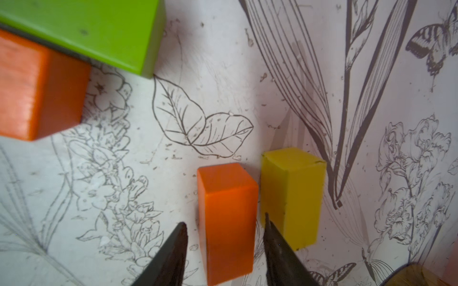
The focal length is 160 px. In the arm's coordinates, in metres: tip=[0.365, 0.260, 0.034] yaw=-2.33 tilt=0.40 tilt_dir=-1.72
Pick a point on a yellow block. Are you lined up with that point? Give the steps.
Yellow block: at (293, 171)
Going straight down, the gripper lands at: (226, 231)
Gap right in the image ≈ 0.038 m
Gap up in the image ≈ 0.033 m
Image right, in the arm's axes = (cos(yaw), sin(yaw)) = (cos(-2.33), sin(-2.33)) = (-0.688, -0.725)
Image up, in the arm's axes = (-sin(yaw), cos(yaw)) = (0.725, -0.688)
Move = gap right × image right + gap up × image up = 0.038 × (-0.688, -0.725) + 0.033 × (0.725, -0.688) = (-0.002, -0.050) m
Goal = tip + move = (0.365, 0.260) + (-0.002, -0.050) = (0.363, 0.210) m
Length of the move = √((-0.002)² + (-0.050)²) = 0.050 m
Lined up (within 0.02 m)? 0.050 ≥ 0.02, so no
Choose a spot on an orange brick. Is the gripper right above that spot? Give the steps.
Orange brick: at (43, 78)
Going straight down, the gripper lands at: (226, 231)
Gap right in the image ≈ -0.064 m
Gap up in the image ≈ 0.077 m
Image right, in the arm's axes = (cos(yaw), sin(yaw)) = (cos(-2.33), sin(-2.33)) = (-0.688, -0.725)
Image up, in the arm's axes = (-sin(yaw), cos(yaw)) = (0.725, -0.688)
Move = gap right × image right + gap up × image up = -0.064 × (-0.688, -0.725) + 0.077 × (0.725, -0.688) = (0.100, -0.007) m
Goal = tip + move = (0.365, 0.260) + (0.100, -0.007) = (0.465, 0.253) m
Length of the move = √(0.100² + (-0.007)²) = 0.100 m
Lined up (within 0.02 m)? 0.100 ≥ 0.02, so no
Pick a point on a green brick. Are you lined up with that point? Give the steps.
Green brick: at (113, 31)
Going straight down, the gripper lands at: (226, 231)
Gap right in the image ≈ -0.043 m
Gap up in the image ≈ 0.090 m
Image right, in the arm's axes = (cos(yaw), sin(yaw)) = (cos(-2.33), sin(-2.33)) = (-0.688, -0.725)
Image up, in the arm's axes = (-sin(yaw), cos(yaw)) = (0.725, -0.688)
Move = gap right × image right + gap up × image up = -0.043 × (-0.688, -0.725) + 0.090 × (0.725, -0.688) = (0.095, -0.031) m
Goal = tip + move = (0.365, 0.260) + (0.095, -0.031) = (0.460, 0.229) m
Length of the move = √(0.095² + (-0.031)²) = 0.100 m
Lined up (within 0.02 m)? 0.100 ≥ 0.02, so no
